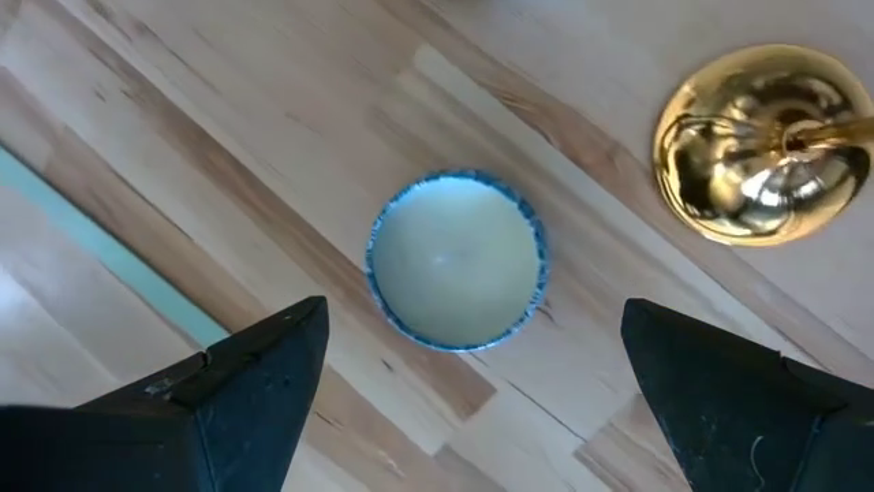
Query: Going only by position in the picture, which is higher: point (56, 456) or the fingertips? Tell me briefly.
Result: The fingertips are higher in the picture.
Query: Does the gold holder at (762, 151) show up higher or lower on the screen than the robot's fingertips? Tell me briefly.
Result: The gold holder at (762, 151) is higher in the photo.
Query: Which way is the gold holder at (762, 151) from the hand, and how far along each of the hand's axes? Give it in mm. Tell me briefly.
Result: You'd move 91 mm right, 38 mm up and 43 mm forward.
